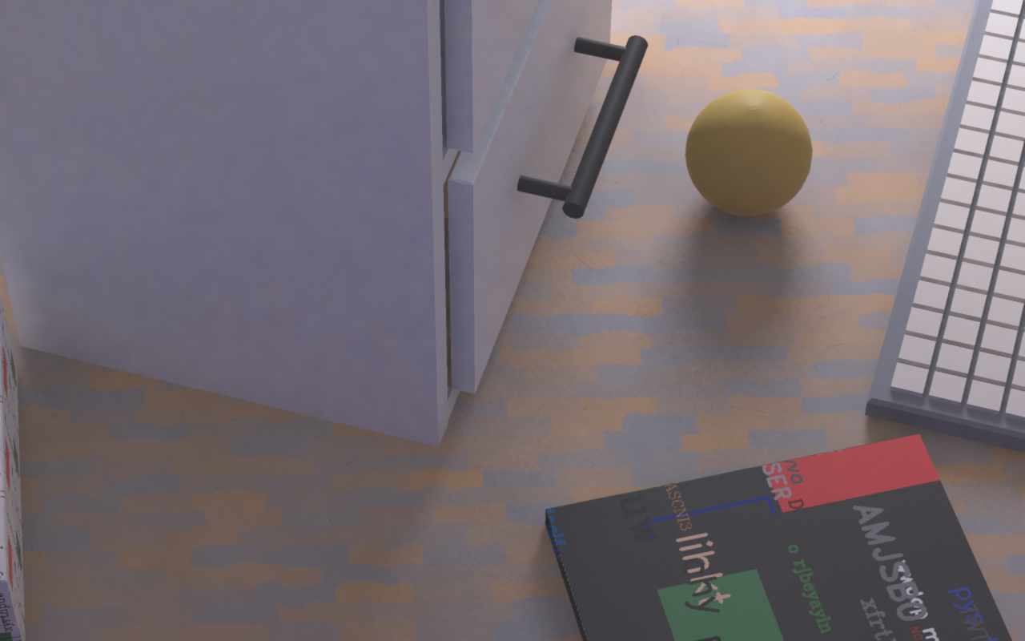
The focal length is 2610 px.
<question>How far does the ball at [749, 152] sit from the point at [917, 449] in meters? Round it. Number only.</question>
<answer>0.2</answer>
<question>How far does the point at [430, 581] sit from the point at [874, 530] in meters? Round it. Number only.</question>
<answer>0.2</answer>
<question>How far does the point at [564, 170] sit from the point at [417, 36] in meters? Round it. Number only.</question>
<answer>0.3</answer>
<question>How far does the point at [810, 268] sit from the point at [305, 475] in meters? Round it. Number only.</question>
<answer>0.3</answer>
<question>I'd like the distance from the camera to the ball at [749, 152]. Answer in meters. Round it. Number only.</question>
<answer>1.3</answer>
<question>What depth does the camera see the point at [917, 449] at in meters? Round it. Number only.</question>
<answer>1.3</answer>
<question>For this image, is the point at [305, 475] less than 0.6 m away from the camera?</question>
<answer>no</answer>
